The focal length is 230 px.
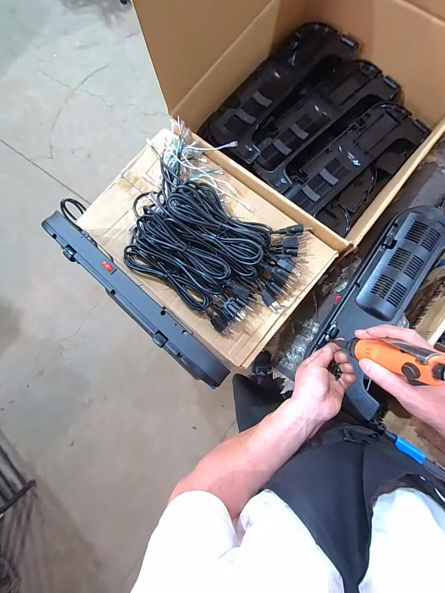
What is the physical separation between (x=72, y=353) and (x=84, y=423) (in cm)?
46.3

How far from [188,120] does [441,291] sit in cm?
78.9

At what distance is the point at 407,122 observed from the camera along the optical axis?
25.92 inches

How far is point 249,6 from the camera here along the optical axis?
552 millimetres

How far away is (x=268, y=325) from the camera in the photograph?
0.509 m

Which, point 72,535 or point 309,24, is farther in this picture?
point 72,535

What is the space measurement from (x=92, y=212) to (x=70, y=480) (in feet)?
5.744

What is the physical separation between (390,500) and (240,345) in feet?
1.046

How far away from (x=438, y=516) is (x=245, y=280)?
1.399ft

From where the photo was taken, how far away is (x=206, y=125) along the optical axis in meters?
0.625

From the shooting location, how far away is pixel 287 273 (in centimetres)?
47.6

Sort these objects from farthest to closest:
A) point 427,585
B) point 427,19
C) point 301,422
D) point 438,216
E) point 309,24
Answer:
point 309,24
point 427,19
point 438,216
point 301,422
point 427,585

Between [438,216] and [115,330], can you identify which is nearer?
[438,216]

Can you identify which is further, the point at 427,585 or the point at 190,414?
the point at 190,414

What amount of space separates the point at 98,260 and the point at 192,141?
1.199 feet

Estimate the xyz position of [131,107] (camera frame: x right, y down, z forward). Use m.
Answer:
(-0.694, -1.433, 1.755)

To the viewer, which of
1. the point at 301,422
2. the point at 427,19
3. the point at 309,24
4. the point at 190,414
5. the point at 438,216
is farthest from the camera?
the point at 190,414

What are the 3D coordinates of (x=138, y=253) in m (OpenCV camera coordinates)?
(-0.197, -0.100, 0.544)

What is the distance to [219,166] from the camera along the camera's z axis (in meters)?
0.556

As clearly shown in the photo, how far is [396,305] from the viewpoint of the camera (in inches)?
19.13

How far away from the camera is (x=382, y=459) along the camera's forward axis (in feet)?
1.072

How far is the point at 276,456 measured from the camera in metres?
0.377

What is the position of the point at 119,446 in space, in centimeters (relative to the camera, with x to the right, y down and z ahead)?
(-64.8, 94.7, 146.2)
